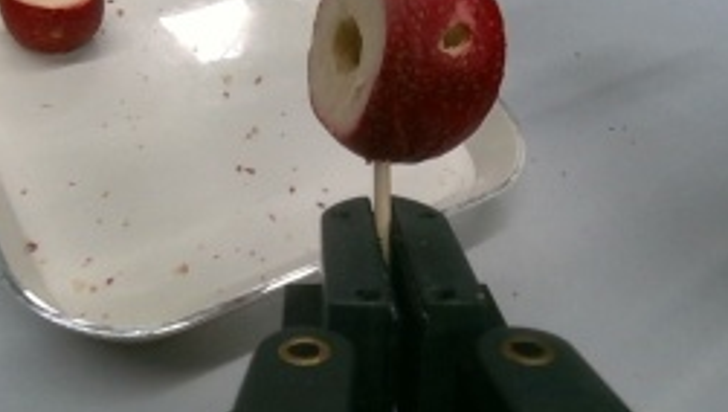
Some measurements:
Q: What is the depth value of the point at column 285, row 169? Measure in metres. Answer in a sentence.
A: The point at column 285, row 169 has a depth from the camera of 0.181 metres.
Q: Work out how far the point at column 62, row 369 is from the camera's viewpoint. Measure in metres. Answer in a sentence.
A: Measured from the camera, the point at column 62, row 369 is 0.131 metres away.
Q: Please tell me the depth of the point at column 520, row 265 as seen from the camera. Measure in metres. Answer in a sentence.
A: The point at column 520, row 265 is at a depth of 0.189 metres.
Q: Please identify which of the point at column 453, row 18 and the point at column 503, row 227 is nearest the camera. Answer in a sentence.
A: Measured from the camera, the closer of the point at column 453, row 18 and the point at column 503, row 227 is the point at column 453, row 18.
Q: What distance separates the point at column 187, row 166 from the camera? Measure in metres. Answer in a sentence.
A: The range from the camera to the point at column 187, row 166 is 0.171 metres.
